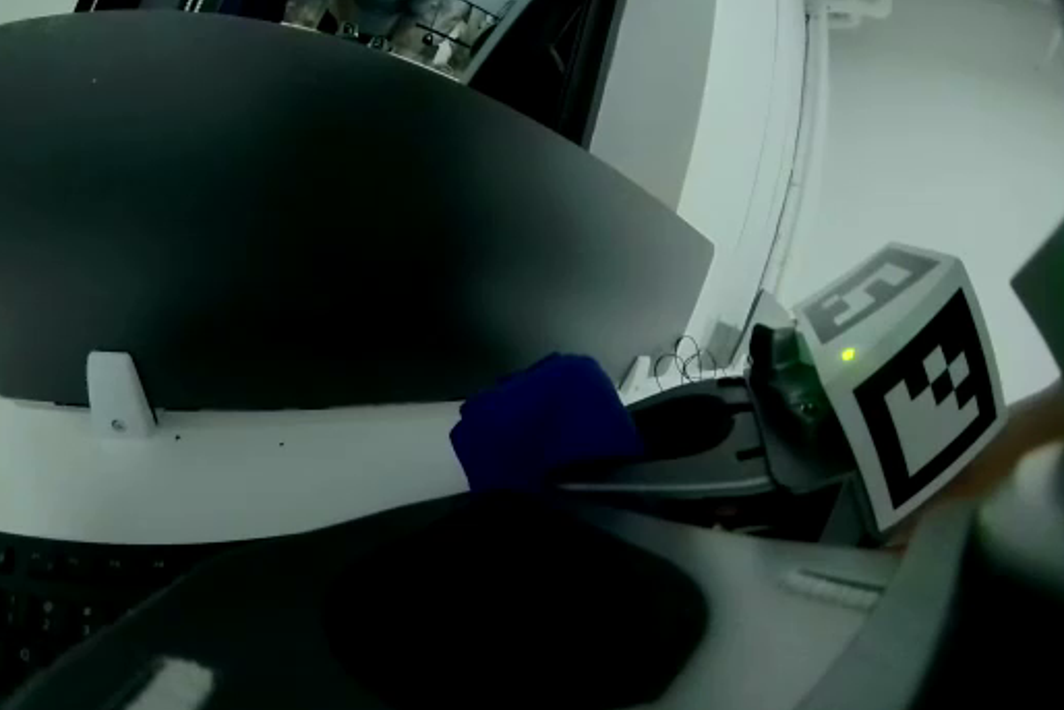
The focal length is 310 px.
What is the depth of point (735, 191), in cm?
63.1
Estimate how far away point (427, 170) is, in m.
0.187
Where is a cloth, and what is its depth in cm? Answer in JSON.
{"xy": [543, 417], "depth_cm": 14.3}
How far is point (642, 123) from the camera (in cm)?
50.9
